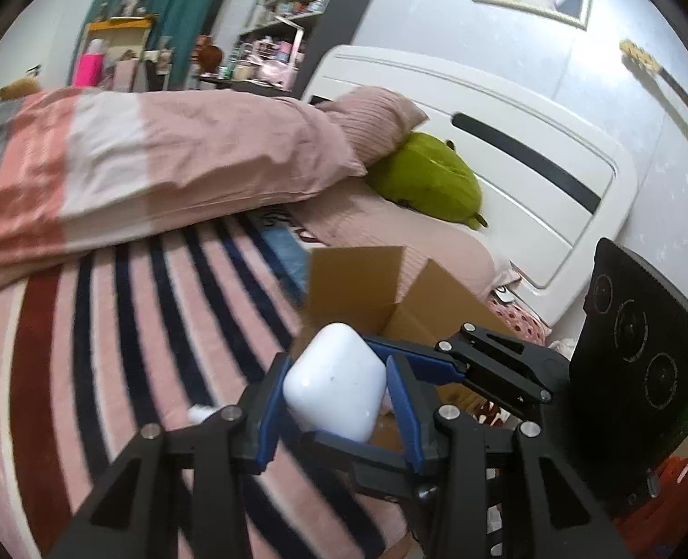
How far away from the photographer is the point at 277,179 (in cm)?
51.6

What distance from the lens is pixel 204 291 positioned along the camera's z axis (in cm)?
38.0

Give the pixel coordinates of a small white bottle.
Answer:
(201, 414)

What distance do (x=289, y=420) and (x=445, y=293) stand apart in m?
0.22

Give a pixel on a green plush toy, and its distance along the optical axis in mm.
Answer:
[432, 178], 652 mm

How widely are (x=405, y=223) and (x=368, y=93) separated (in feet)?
1.11

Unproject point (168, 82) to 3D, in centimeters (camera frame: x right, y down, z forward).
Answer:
(-150.4, -173.2, 162.4)

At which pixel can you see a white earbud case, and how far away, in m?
(336,384), 0.098 m

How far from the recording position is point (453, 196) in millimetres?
650

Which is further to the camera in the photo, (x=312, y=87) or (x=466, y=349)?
(x=312, y=87)

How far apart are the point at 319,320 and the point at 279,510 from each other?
0.635ft

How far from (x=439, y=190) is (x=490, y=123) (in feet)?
1.07

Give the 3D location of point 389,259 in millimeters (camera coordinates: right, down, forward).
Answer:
(50, -22, 305)

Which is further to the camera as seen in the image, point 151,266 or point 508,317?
point 508,317

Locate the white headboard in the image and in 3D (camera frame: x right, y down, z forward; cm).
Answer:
[501, 160], at (45.9, -34.9, 67.4)

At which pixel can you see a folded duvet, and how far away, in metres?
(157, 160), 0.362 metres

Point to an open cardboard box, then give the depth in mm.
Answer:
[386, 293], 318 mm

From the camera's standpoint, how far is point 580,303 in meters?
0.58

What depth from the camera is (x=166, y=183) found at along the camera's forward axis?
1.214 feet

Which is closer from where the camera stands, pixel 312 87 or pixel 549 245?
pixel 549 245

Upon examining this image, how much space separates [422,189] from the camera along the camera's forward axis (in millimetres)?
669

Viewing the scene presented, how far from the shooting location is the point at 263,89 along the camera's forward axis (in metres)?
1.15

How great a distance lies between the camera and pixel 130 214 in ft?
1.14
